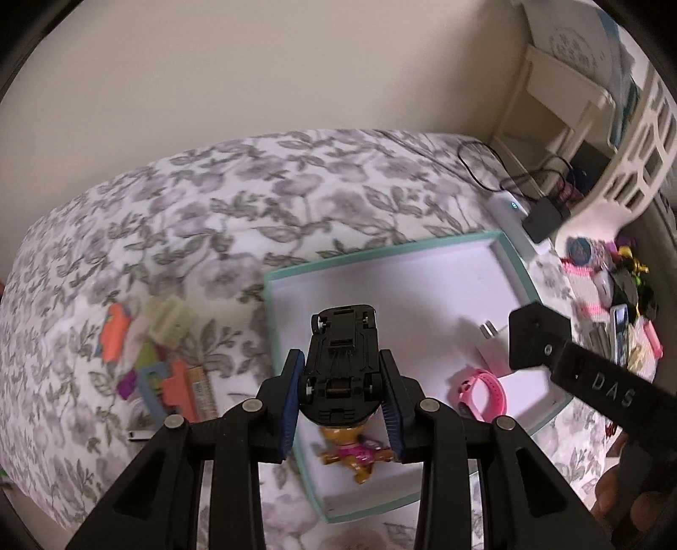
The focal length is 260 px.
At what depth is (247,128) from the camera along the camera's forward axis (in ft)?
1.301

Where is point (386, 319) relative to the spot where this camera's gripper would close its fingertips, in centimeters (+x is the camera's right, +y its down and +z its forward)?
(4.9, -0.7, 12.4)

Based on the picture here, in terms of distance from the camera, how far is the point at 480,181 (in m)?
0.374

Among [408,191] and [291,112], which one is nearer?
[408,191]

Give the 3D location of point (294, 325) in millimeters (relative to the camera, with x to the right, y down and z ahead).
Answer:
(-41, 34, 247)

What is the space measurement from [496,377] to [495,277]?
0.129 meters

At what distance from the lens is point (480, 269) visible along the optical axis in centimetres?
28.7

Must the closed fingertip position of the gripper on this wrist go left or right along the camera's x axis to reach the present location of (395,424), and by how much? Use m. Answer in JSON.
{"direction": "right", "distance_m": 0.019}

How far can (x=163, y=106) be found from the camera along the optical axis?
30.4cm

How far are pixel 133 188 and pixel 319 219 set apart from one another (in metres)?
0.372

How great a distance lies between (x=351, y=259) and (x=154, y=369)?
0.731 feet

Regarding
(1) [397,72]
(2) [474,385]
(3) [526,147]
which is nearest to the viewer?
(2) [474,385]

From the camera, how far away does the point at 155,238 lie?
0.290 m

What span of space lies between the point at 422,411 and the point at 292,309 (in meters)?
0.197

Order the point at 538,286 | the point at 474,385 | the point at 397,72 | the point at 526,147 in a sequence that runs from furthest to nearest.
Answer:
the point at 526,147
the point at 397,72
the point at 538,286
the point at 474,385

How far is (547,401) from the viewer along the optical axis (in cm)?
21.2

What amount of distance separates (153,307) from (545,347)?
361 millimetres

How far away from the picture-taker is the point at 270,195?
0.327m

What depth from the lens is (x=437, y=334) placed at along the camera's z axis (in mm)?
249

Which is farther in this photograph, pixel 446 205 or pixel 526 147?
pixel 526 147

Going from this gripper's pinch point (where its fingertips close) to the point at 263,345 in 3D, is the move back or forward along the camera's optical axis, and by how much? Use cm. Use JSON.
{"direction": "forward", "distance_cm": 11.0}

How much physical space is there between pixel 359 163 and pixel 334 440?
36.5 cm

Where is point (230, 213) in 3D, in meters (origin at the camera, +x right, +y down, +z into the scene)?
(-0.139, -0.101, 0.308)

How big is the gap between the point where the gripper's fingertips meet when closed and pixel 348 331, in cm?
1.8

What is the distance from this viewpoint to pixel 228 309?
0.835 ft

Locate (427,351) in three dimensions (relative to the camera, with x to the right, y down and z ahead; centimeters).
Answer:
(8.9, 6.0, 24.1)

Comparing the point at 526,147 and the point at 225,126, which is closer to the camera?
the point at 225,126
